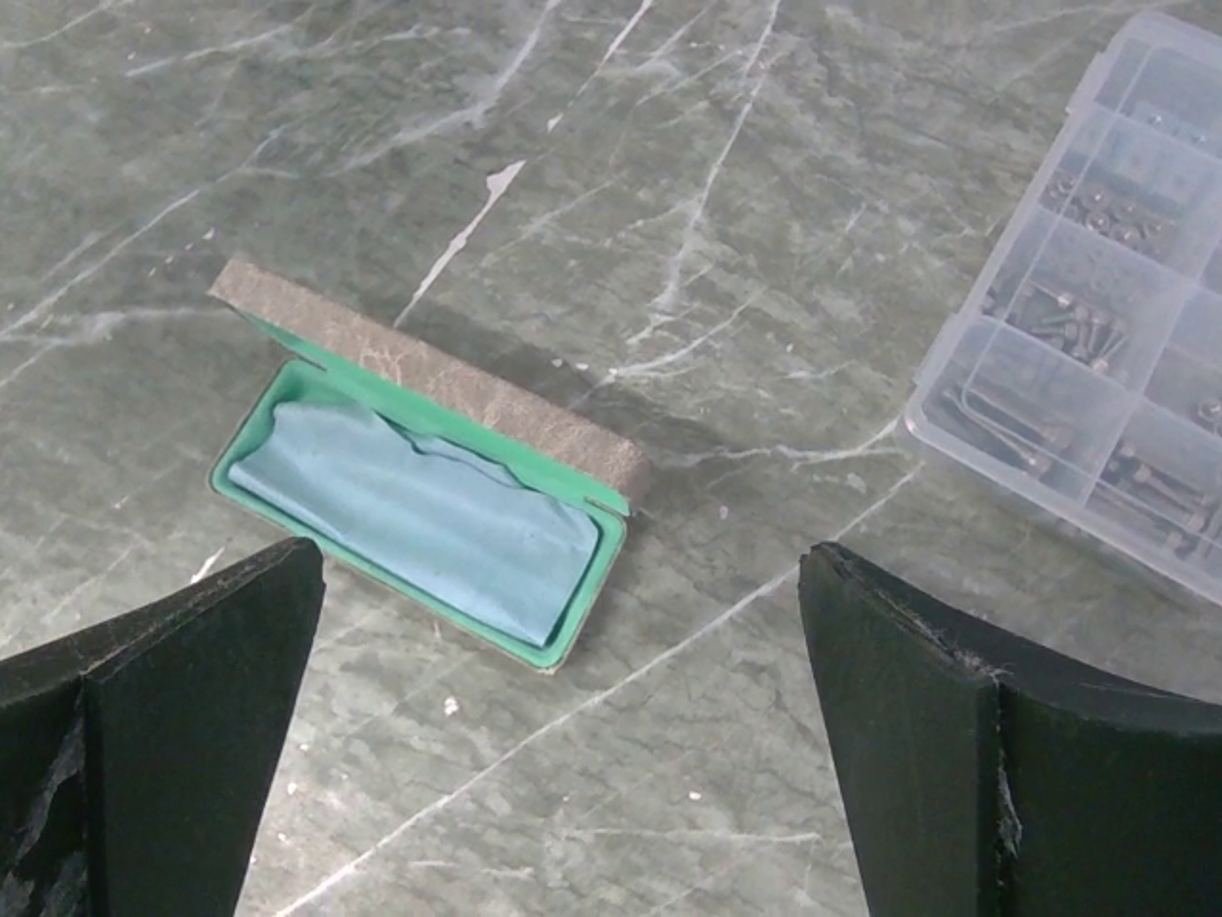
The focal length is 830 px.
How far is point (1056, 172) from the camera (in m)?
0.316
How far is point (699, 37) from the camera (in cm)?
38.6
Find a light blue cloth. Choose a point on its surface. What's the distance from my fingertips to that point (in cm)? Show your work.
Where the fingertips would meet: pixel (559, 558), depth ≈ 14.9 cm
Light blue cloth: pixel (422, 507), depth ≈ 33.0 cm
Ahead = object depth − fingertip depth = 33.0 − 14.9 = 18.1 cm
Right of the fingertips ≈ -6.1 cm
Down from the fingertips ≈ 0.2 cm
Distance = √(ahead² + right² + down²) = √(18.1² + (-6.1)² + 0.2²) = 19.1 cm
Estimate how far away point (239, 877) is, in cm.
11.6
